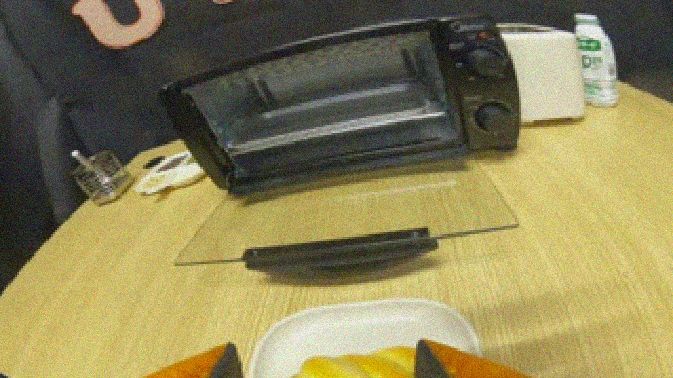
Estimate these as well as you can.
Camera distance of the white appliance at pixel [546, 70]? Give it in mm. Around 367 mm.
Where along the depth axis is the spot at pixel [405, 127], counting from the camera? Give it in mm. Looks like 380 mm.
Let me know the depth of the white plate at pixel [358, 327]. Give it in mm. Estimated at 223 mm.
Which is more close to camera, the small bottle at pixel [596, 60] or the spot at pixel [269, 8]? The small bottle at pixel [596, 60] is closest.
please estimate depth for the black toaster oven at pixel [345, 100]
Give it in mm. Roughly 493 mm.
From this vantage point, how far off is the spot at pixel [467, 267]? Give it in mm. I'd estimate 245 mm.
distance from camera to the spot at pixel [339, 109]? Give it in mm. About 469 mm from the camera.
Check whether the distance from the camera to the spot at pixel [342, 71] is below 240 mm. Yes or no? no
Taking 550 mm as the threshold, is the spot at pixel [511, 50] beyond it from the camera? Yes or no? no
